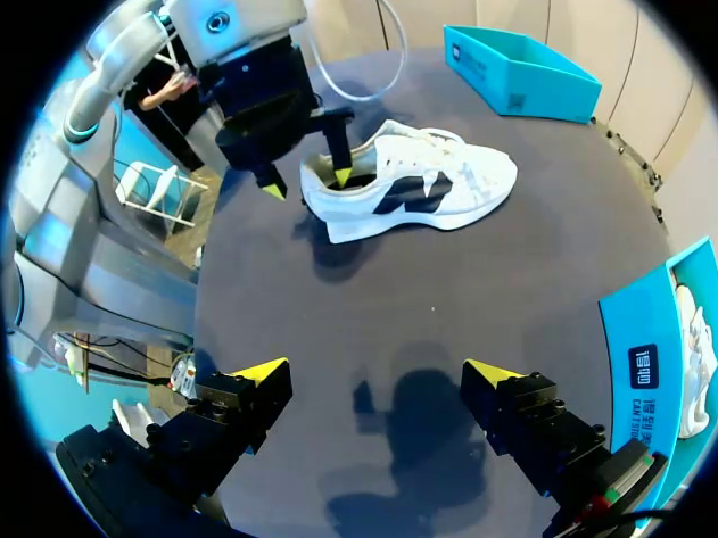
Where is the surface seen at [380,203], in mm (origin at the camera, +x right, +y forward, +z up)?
(24, 269, 76)

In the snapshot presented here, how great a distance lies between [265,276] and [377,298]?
0.17 meters

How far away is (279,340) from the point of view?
30.1 centimetres

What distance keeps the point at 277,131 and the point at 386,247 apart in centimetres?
21.2

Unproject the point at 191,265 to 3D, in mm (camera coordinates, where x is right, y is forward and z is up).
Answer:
(-1296, 1523, 37)

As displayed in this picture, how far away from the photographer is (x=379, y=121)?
1.390 feet

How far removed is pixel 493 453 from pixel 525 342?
141mm

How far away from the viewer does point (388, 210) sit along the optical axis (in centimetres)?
28.3

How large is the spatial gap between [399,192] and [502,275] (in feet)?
0.53

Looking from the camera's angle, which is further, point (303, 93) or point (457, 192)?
point (457, 192)

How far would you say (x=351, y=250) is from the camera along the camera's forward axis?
1.062 feet

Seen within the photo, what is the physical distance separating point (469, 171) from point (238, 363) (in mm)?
405

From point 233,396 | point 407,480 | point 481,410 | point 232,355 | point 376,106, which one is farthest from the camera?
point 376,106

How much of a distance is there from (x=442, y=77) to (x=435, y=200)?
0.50m

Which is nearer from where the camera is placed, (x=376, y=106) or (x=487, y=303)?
(x=487, y=303)

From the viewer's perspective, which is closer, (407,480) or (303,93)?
(303,93)

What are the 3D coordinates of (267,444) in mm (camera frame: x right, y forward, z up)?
(-132, 250, -240)

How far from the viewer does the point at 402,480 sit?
19.7 cm

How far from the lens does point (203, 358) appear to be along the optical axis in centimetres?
32.2

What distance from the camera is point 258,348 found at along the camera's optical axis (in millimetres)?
304

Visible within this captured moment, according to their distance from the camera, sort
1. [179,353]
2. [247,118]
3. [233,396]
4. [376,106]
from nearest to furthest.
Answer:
[233,396], [247,118], [376,106], [179,353]

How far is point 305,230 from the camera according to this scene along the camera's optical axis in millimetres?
357

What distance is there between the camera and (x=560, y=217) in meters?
0.26
